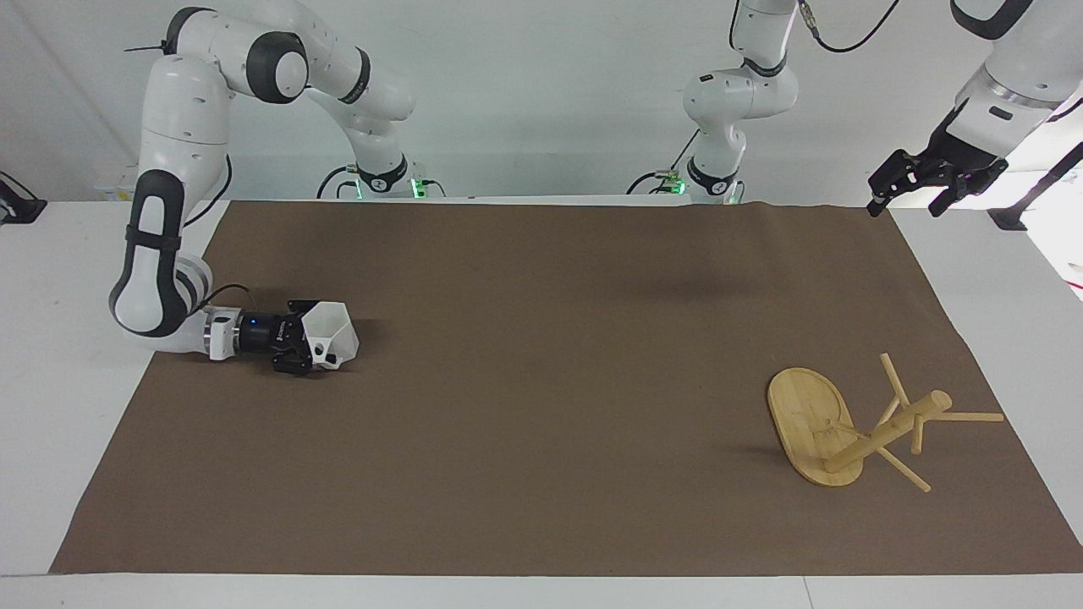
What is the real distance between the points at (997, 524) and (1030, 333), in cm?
45.8
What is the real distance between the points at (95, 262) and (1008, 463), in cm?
181.4
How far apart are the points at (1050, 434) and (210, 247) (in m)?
1.700
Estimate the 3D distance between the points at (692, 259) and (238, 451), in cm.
95.9
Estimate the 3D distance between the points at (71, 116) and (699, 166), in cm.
196.2
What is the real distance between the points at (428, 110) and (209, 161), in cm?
104.1
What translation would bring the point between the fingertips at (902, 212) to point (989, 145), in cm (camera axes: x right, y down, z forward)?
-4.3, -3.5, -19.3
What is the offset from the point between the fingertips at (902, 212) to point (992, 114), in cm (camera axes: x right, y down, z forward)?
-3.9, -6.9, -19.1
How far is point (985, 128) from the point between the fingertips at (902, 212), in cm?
20.7
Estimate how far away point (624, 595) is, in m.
0.771
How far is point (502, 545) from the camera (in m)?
0.805
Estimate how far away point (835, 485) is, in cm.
86.0
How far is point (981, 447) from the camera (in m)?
0.921
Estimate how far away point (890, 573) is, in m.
0.796
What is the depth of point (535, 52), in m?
1.577
